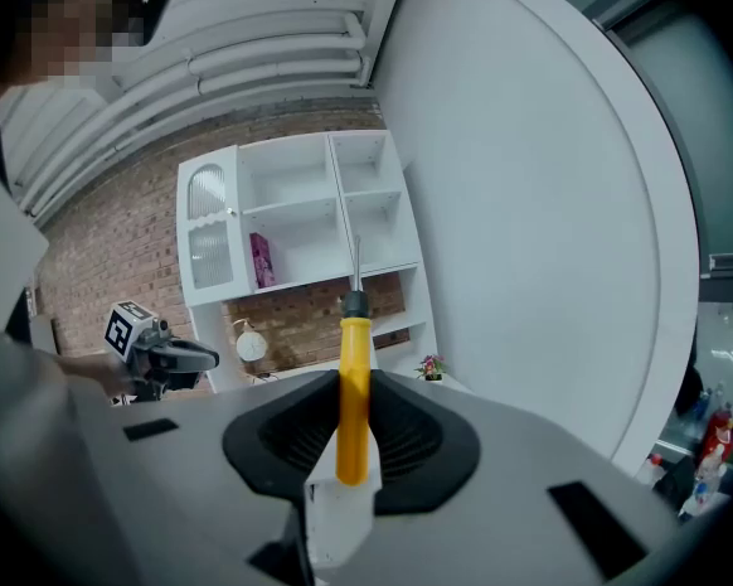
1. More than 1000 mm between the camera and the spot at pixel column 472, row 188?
Nope.
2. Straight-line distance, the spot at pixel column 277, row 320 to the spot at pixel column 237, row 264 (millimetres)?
450 mm.
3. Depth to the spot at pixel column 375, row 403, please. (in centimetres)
10.4 cm.
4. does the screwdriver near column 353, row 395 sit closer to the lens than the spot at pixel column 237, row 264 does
Yep.
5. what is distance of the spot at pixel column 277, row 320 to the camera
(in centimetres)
99.9 cm.
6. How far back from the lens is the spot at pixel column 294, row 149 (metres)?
0.730 m.
